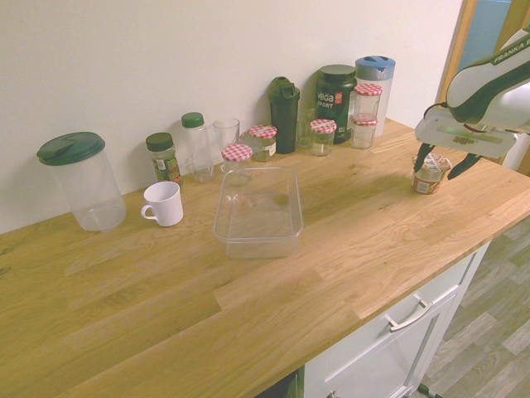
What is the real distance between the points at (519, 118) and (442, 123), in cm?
17.0
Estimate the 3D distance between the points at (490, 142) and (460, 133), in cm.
6.6
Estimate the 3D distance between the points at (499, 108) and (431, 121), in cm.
17.5
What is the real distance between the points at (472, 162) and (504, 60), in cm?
34.0
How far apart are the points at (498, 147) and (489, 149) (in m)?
0.015
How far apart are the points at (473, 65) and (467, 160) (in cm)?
29.5
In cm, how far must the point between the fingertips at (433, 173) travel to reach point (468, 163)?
7.8
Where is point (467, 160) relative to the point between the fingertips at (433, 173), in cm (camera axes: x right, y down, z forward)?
4.6, -2.6, -6.2
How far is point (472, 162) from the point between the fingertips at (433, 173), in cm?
8.7
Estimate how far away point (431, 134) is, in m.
0.705
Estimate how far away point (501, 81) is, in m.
0.461
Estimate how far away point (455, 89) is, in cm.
53.5
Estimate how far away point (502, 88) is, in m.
0.468
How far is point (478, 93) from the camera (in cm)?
49.7
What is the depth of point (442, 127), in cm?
68.9
